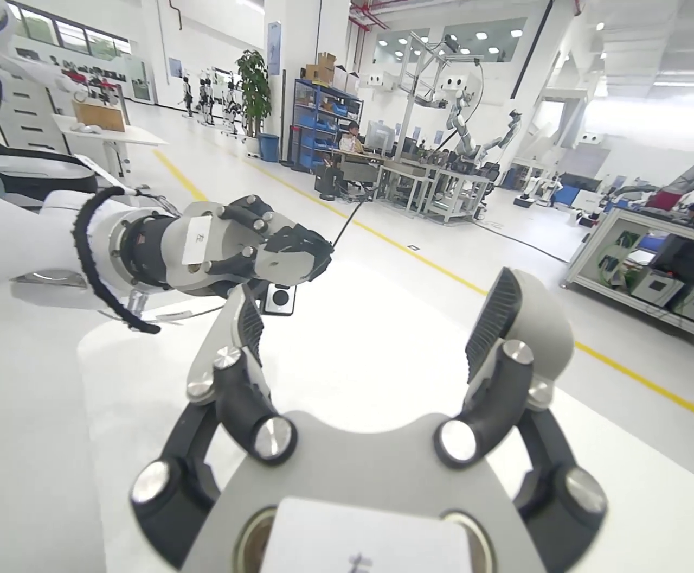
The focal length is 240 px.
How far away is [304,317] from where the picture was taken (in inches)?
19.97

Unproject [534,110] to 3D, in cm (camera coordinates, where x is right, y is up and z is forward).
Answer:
(337.0, 317.0, 489.9)

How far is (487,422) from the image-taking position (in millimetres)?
62

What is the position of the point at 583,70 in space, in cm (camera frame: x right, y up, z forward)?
(413.6, 377.9, 464.2)

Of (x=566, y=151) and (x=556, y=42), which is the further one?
(x=566, y=151)

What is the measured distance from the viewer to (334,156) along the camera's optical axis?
4.00m

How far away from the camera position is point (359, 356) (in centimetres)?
44.9

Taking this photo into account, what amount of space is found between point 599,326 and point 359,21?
7846 millimetres

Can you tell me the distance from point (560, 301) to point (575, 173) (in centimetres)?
443.3

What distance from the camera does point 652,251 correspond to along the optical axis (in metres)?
2.46

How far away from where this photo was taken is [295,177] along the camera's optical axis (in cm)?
451.4

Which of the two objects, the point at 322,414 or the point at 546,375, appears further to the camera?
the point at 322,414

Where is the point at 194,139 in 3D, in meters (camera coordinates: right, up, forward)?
(-3.654, 2.694, 5.097)

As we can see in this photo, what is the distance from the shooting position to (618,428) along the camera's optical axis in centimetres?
43.4

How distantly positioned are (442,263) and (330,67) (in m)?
4.09

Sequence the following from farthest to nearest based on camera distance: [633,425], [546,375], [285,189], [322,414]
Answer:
[285,189] > [633,425] > [322,414] > [546,375]

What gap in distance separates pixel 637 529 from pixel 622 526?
0.83 inches

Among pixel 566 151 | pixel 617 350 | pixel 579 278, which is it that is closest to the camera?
pixel 617 350

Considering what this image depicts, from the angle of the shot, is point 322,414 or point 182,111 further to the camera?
point 182,111

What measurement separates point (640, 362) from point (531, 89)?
5.10 metres

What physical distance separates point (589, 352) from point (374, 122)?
409.7 centimetres

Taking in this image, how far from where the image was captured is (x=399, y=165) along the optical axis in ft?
13.09

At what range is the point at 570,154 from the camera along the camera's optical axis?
5.15 metres
